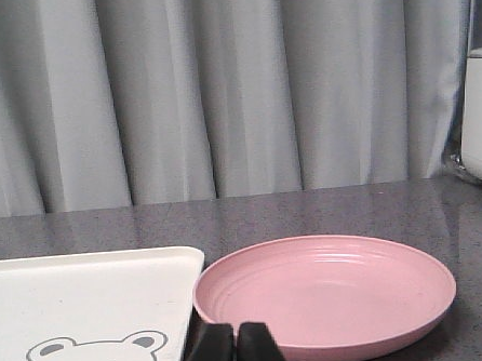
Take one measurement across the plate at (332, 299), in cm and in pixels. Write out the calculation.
True span ~ 18.8 cm
Edges: (193, 299), (453, 299)
Apparent span = 453 - 193 = 260 px
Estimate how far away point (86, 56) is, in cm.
73.2
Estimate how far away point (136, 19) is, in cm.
73.7
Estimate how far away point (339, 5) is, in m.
0.732
